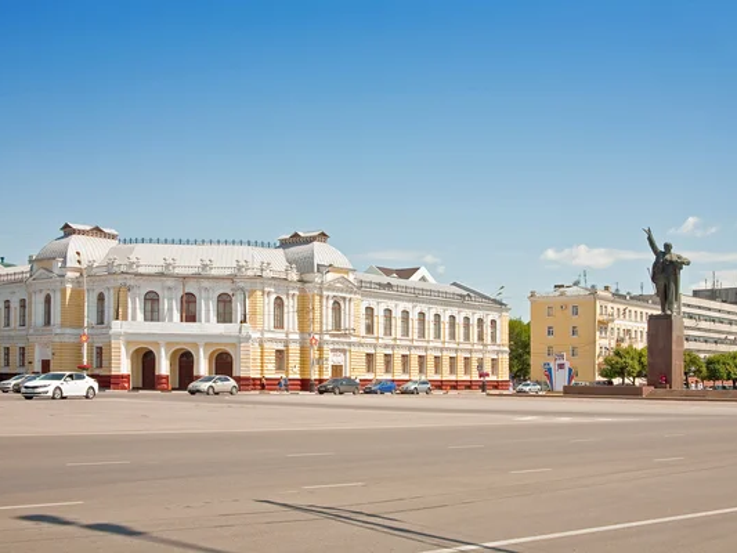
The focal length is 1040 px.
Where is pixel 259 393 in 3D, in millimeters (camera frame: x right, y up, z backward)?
(-8177, -8750, -77711)

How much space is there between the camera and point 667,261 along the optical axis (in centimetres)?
5628

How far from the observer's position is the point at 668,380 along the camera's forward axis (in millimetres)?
55903

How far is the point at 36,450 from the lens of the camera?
67.3ft

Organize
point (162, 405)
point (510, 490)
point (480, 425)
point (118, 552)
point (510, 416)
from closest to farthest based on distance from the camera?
point (118, 552), point (510, 490), point (480, 425), point (510, 416), point (162, 405)

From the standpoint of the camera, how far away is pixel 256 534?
10.8m

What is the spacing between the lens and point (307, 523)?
11.6m

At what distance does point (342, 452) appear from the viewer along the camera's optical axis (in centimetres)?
2062

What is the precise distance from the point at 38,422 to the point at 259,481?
17.4 m

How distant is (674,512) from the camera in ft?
41.9

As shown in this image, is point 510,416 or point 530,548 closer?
point 530,548

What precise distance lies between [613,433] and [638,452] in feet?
22.1

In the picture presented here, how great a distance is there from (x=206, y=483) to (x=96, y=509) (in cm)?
290

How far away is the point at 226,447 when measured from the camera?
21.9 m

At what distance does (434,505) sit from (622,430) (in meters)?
17.6

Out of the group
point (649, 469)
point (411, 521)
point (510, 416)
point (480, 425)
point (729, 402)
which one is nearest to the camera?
point (411, 521)

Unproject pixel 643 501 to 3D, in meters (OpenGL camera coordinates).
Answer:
(3.65, -2.98, -13.73)

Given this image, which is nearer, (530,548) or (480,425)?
(530,548)

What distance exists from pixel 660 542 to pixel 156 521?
17.7 ft

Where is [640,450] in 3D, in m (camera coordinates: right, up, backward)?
(5.85, -3.73, -22.21)

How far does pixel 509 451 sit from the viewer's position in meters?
21.5

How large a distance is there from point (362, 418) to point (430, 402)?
20935 millimetres

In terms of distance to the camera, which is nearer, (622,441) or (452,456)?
(452,456)
